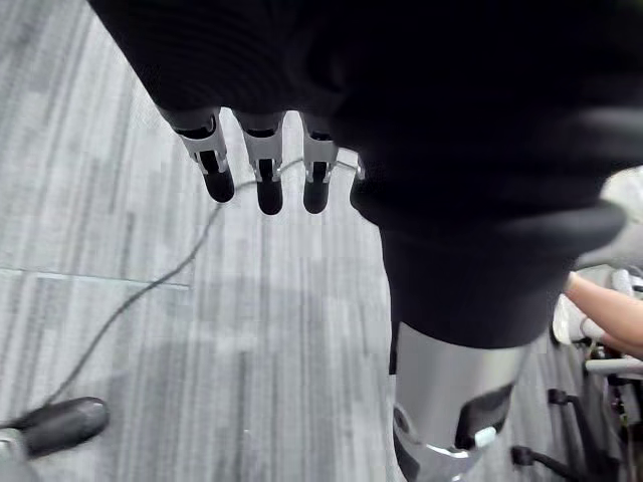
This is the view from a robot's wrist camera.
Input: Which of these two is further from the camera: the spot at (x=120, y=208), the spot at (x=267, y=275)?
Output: the spot at (x=267, y=275)
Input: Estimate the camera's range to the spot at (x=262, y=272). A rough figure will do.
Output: 68 centimeters
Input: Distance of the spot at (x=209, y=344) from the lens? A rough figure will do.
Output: 59 centimeters
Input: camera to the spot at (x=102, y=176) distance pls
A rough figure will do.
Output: 58 centimeters
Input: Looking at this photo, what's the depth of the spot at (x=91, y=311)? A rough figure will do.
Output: 51 centimeters
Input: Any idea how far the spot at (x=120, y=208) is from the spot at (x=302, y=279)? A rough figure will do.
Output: 39 centimeters
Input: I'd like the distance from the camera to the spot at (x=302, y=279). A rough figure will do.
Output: 73 centimeters
